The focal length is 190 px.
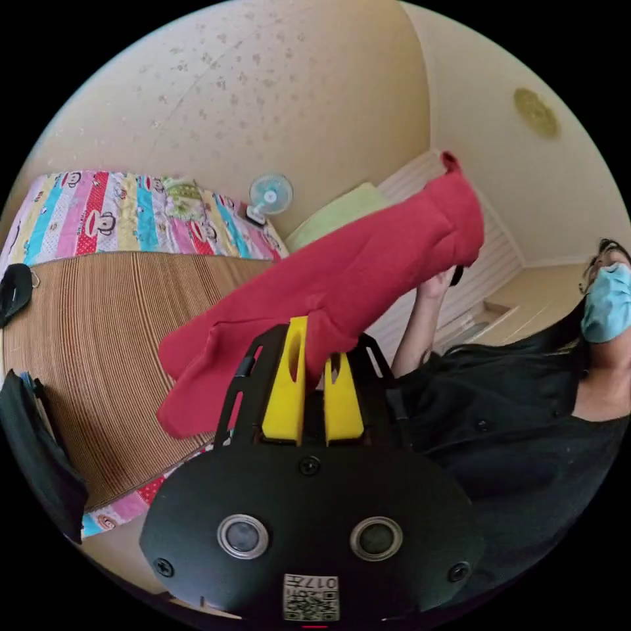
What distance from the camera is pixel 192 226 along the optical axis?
0.884 metres

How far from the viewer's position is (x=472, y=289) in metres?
2.144

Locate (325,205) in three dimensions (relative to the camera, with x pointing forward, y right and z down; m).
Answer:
(2.237, 0.084, -1.591)

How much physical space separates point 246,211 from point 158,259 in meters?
1.072

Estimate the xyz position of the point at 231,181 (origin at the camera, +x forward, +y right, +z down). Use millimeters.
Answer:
(1193, -743, -1194)

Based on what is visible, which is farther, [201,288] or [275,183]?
[275,183]

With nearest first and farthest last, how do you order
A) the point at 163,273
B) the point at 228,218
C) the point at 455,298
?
the point at 163,273
the point at 228,218
the point at 455,298

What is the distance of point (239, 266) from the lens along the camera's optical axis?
104.5 centimetres

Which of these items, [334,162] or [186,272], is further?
[334,162]

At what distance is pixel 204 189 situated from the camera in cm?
109.9

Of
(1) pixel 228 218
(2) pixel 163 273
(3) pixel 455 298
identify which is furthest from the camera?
(3) pixel 455 298

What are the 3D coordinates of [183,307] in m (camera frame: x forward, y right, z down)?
(0.641, -0.557, -0.062)

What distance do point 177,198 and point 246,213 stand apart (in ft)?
2.244

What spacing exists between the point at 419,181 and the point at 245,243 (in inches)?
99.79

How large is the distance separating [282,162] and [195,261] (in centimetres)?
127.3

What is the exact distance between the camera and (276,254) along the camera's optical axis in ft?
4.791

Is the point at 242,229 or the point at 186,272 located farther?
the point at 242,229

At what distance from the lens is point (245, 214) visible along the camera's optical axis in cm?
140.9

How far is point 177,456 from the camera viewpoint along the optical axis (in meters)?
0.367

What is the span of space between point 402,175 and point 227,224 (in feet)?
8.196

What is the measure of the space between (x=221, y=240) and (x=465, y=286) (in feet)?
9.796

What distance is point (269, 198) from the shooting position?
4.318ft

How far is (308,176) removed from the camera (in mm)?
1614
